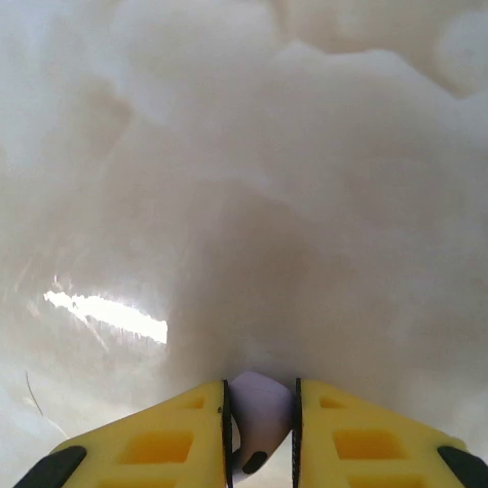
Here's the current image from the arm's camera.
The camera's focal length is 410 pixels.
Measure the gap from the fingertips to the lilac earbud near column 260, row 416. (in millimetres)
About 6 millimetres from the lilac earbud near column 260, row 416.
